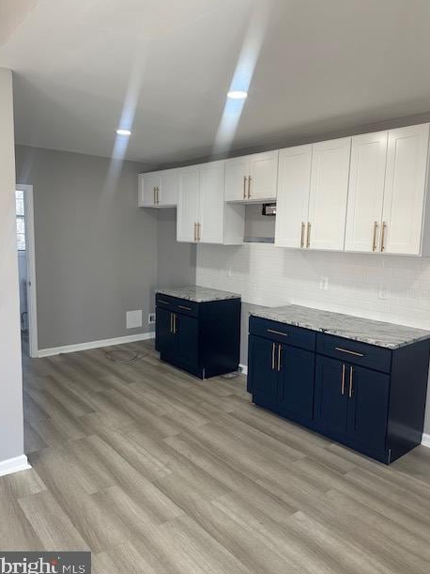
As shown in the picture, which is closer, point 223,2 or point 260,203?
point 223,2

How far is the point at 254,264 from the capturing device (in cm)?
469

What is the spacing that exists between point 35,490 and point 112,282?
11.3 ft

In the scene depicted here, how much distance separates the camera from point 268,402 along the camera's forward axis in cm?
386

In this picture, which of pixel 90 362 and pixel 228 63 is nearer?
pixel 228 63

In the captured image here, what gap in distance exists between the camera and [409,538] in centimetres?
234

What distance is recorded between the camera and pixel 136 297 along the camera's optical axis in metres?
6.09

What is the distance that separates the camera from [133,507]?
254cm

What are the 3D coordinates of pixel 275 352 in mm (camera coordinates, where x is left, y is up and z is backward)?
(-532, -577, -3722)

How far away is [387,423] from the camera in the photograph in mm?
2956

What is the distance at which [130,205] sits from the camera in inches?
231

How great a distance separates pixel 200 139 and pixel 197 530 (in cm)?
339

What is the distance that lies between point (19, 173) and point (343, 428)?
4.36 m

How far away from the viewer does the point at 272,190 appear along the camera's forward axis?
398 cm

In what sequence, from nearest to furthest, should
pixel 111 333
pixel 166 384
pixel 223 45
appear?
pixel 223 45
pixel 166 384
pixel 111 333

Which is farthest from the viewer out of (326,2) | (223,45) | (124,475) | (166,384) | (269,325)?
(166,384)

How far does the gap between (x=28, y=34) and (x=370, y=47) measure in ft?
5.49

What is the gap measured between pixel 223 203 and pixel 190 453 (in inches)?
99.6

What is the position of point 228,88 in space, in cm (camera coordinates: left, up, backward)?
(-9, 128, -272)

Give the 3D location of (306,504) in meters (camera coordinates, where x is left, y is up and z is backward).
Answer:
(-0.56, -1.33, -2.61)

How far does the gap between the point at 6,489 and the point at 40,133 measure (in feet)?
10.6

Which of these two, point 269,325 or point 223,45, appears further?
point 269,325

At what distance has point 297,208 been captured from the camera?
12.4 ft
